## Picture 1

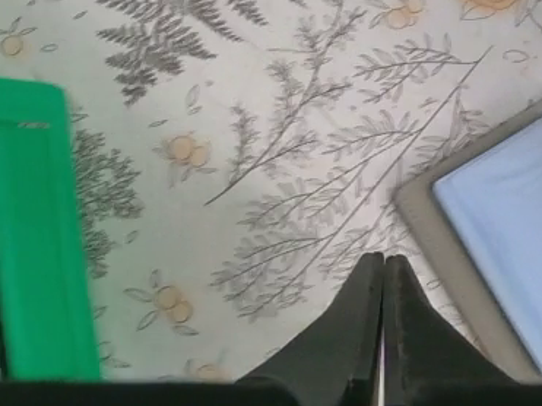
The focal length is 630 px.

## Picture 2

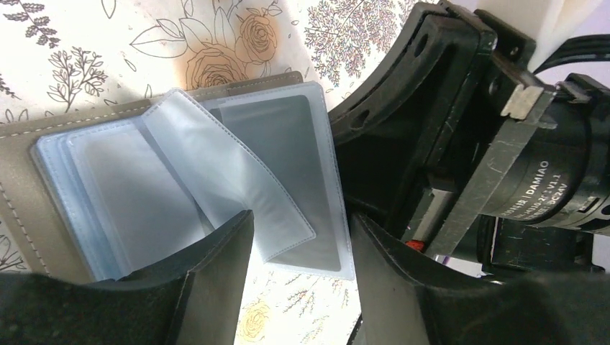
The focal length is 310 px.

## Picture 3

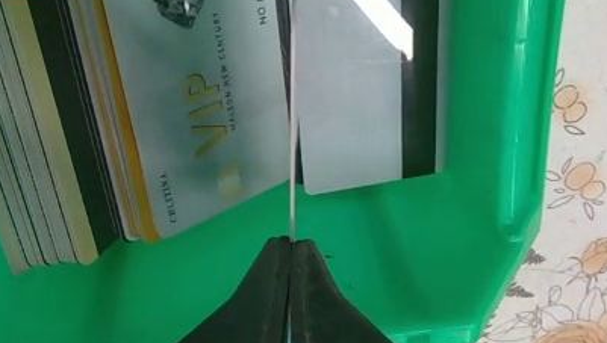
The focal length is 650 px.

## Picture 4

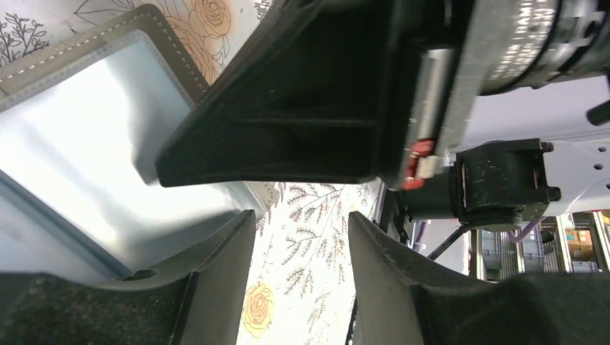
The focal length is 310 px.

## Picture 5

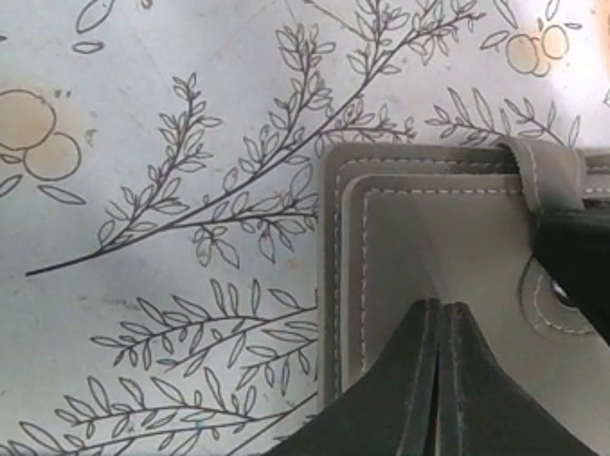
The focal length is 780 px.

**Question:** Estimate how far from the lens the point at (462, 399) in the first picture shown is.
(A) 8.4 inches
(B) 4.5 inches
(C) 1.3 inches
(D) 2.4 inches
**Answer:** C

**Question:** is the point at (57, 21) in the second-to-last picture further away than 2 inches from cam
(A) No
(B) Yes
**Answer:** B

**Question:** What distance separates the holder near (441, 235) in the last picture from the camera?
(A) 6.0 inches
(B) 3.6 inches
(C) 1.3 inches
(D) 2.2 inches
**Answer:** A

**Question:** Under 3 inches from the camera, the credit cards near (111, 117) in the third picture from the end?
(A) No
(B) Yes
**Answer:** A

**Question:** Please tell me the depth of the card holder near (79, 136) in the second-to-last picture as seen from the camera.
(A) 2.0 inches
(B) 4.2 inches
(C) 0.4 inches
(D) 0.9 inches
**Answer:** B

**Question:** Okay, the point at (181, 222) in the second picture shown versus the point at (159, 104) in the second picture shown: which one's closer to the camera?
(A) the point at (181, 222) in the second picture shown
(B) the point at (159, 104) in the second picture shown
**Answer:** B

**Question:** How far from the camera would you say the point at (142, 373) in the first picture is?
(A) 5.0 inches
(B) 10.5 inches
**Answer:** B

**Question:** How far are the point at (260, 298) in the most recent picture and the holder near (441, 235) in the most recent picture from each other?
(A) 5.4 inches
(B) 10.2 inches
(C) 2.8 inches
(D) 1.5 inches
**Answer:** D

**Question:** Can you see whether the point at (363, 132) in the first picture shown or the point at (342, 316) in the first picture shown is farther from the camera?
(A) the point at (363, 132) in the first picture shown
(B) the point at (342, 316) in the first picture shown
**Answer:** A

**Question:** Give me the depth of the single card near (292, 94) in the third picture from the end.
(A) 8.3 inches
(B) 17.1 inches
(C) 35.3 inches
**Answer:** A

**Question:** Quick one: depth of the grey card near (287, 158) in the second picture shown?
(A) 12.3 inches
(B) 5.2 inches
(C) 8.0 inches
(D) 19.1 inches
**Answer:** B

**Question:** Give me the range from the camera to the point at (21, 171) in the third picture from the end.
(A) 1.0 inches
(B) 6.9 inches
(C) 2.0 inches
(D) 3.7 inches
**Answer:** B

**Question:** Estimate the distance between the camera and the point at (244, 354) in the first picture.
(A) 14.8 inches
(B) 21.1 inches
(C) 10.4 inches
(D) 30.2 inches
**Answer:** C

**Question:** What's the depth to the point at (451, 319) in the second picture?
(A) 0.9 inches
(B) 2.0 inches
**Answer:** B

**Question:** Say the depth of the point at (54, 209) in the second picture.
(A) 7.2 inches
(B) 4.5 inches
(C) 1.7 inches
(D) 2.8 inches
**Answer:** B

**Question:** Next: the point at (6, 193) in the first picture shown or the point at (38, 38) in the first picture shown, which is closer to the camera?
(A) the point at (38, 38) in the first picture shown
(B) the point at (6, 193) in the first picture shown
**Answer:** B

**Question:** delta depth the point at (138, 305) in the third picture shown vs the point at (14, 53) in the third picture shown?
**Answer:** 1.0 inches

